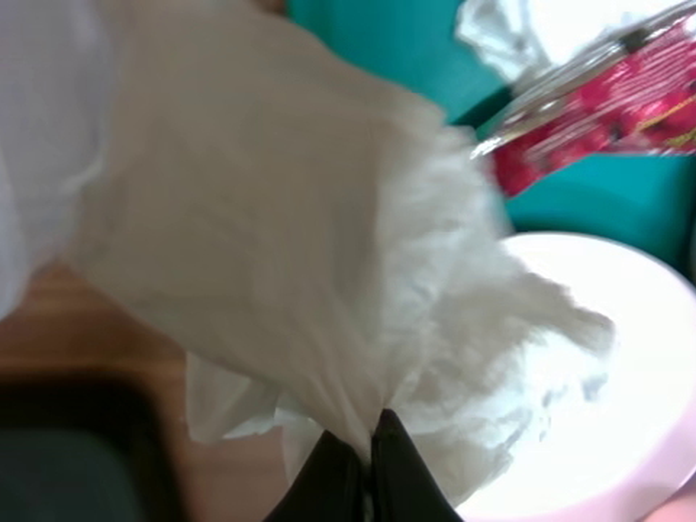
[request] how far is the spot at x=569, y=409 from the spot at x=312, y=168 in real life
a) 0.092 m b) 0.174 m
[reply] b)
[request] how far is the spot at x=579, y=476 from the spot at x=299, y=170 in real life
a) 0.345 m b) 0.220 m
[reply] b)
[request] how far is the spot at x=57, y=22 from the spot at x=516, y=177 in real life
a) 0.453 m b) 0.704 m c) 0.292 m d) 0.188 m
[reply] d)
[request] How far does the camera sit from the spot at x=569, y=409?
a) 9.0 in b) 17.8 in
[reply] a)
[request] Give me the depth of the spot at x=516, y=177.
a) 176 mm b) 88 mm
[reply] a)
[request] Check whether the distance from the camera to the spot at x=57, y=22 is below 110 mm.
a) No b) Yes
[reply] a)
